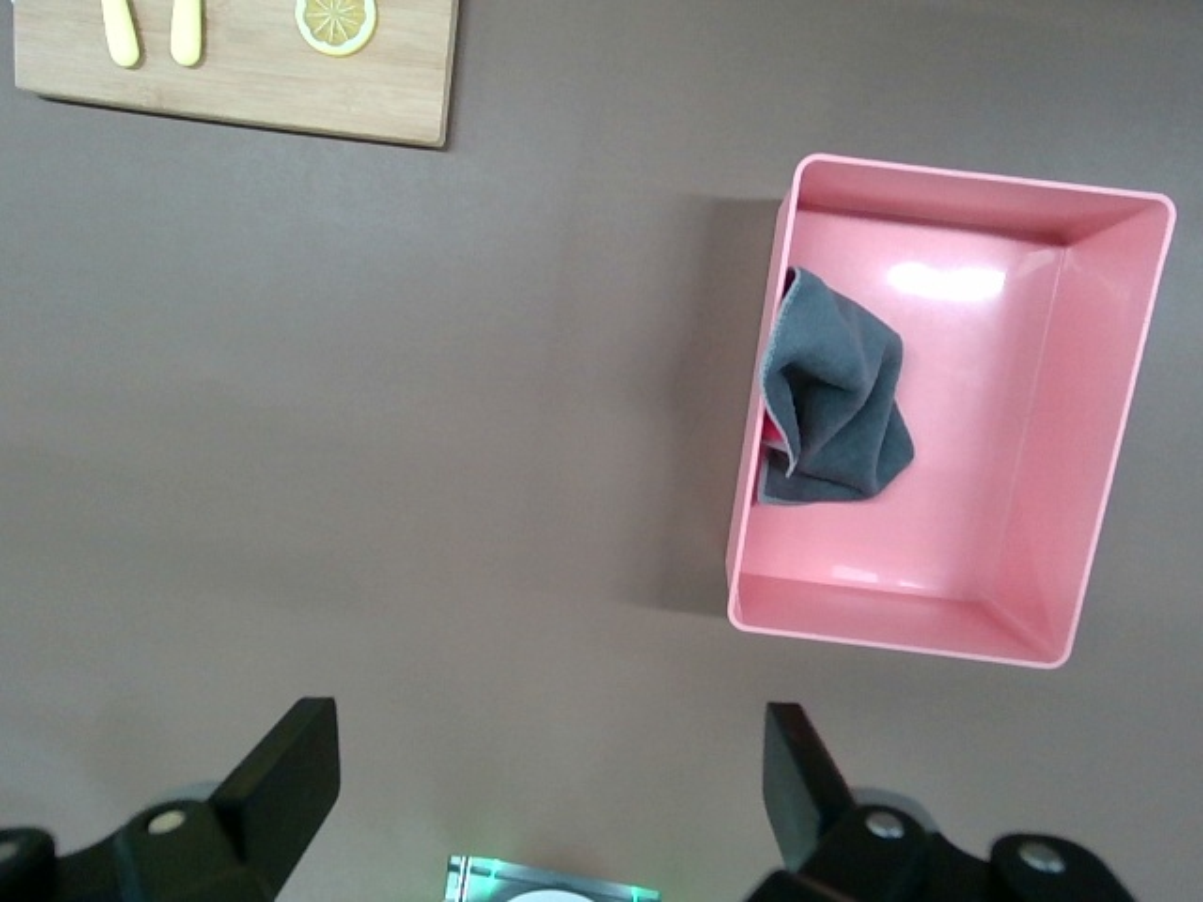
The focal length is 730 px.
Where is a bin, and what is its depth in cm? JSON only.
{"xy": [997, 431], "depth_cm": 57.8}
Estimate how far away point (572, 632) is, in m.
0.620
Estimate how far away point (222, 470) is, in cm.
61.0
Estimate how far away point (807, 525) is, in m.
0.597
